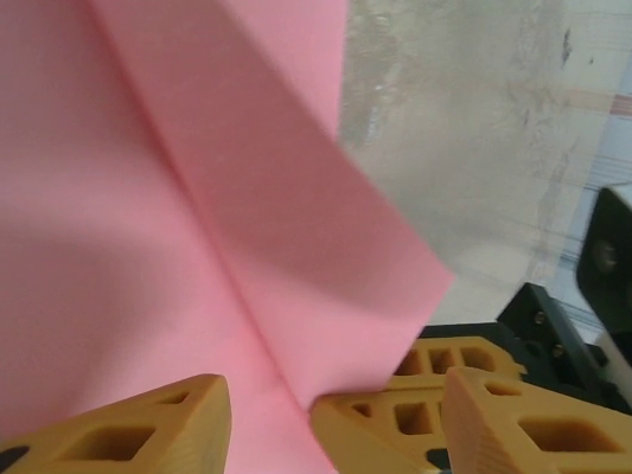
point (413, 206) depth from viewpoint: 19.7 cm
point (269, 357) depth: 14.1 cm
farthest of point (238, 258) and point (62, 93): Point (238, 258)
